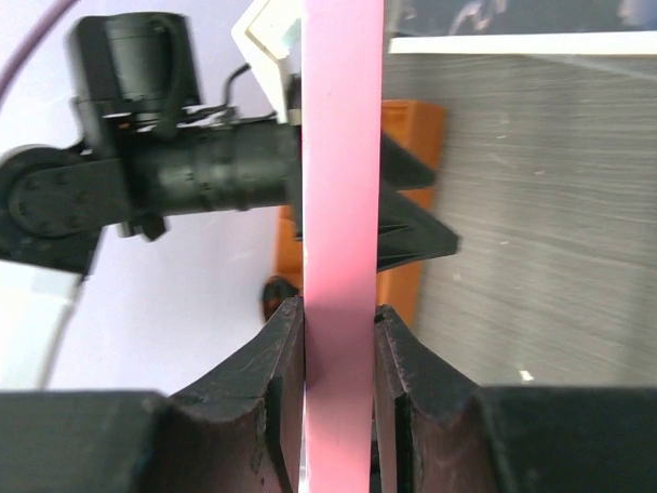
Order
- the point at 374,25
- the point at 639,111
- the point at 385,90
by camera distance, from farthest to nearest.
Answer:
the point at 385,90, the point at 639,111, the point at 374,25

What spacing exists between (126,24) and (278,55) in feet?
0.292

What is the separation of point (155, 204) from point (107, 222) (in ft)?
0.117

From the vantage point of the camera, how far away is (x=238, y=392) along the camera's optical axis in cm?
7.8

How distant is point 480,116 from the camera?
0.465m

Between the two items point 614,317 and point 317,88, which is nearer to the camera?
point 317,88

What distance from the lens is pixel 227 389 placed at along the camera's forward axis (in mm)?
80

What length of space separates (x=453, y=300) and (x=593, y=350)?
6.01 inches

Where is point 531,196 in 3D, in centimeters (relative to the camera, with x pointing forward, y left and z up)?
(42.0, -18.6, 4.6)

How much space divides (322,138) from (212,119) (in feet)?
0.685

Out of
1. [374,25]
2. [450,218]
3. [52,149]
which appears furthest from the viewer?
[450,218]

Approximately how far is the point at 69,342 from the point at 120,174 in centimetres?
41.5

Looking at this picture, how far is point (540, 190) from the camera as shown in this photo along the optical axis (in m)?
0.412

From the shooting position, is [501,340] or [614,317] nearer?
[614,317]

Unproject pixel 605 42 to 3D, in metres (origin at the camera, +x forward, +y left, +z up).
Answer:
(0.361, -0.220, 0.162)

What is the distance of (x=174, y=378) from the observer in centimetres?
68.0

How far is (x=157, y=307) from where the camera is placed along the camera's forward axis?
25.24 inches

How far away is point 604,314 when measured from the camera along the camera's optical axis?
0.368 metres

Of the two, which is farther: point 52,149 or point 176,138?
point 176,138

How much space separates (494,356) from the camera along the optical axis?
455 millimetres

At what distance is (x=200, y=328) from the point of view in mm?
684

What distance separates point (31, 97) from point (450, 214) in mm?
463

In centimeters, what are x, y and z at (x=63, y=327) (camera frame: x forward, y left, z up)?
(27.0, 15.0, -4.6)
